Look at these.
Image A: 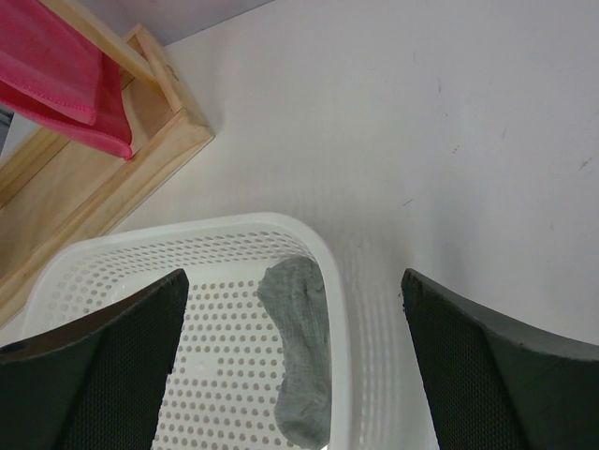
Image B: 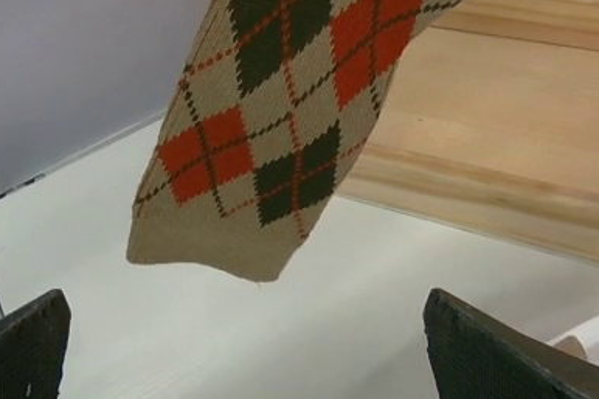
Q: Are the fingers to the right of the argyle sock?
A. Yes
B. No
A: B
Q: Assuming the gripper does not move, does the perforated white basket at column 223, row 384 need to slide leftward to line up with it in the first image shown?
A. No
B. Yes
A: A
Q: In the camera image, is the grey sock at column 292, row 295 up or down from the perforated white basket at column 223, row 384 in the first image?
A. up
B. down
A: A
